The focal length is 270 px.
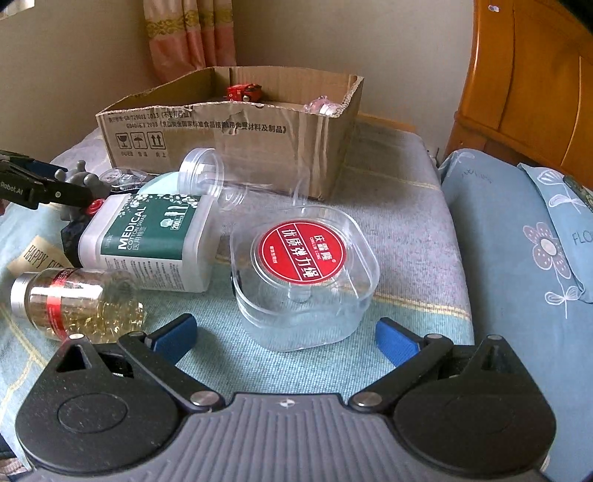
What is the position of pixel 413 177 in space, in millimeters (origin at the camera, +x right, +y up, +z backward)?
(138, 84, -272)

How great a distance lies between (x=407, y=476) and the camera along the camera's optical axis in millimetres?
32

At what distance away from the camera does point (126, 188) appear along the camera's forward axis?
23.5cm

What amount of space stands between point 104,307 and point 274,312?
9.1 cm

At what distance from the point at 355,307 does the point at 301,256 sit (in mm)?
36

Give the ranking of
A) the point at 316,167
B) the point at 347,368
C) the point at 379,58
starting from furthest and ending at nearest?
1. the point at 379,58
2. the point at 316,167
3. the point at 347,368

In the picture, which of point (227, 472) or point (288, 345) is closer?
point (227, 472)

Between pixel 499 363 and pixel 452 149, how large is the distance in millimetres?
784

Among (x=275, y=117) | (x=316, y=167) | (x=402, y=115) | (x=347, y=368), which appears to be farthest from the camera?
(x=402, y=115)

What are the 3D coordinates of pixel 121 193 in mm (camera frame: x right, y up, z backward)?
(-163, 60, -234)

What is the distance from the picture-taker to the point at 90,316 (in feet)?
0.38

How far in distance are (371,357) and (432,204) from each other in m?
0.17

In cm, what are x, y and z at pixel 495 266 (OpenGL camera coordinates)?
(31.5, -1.9, -33.1)

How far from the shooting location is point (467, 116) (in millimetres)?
543

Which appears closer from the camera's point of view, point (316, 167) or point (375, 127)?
point (316, 167)

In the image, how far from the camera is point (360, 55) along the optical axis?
2.278 ft

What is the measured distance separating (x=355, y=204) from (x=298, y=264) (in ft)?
0.41

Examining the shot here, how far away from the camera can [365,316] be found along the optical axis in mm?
159

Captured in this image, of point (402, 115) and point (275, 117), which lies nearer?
point (275, 117)

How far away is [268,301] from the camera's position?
0.13 metres

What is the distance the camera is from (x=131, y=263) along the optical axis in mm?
138

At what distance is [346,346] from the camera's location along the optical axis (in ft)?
0.48

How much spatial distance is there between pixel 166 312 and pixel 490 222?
0.51 meters
